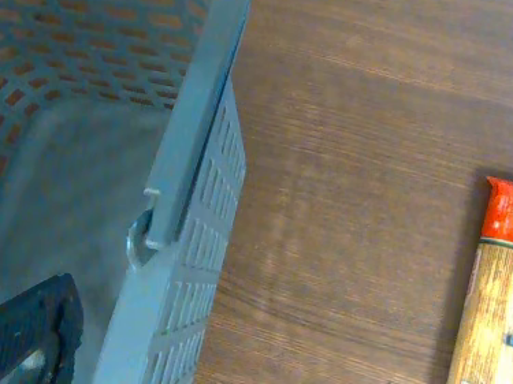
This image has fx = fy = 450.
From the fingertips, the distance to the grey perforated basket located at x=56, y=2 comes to 12 inches.
